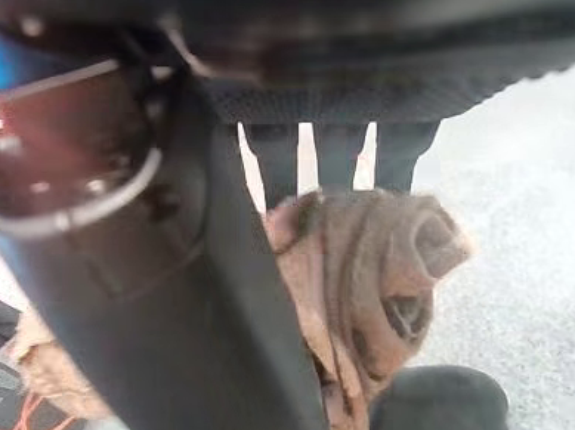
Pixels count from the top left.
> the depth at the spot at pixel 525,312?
502 millimetres.
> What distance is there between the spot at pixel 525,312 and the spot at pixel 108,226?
544 millimetres.
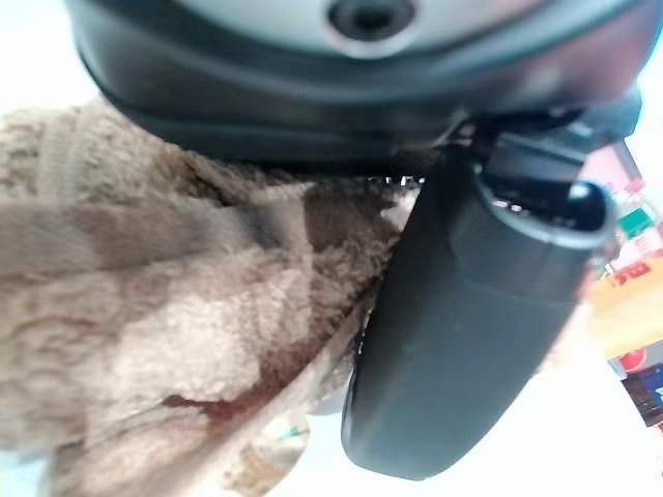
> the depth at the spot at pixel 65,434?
62 millimetres.
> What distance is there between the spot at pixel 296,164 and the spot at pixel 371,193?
22 millimetres.
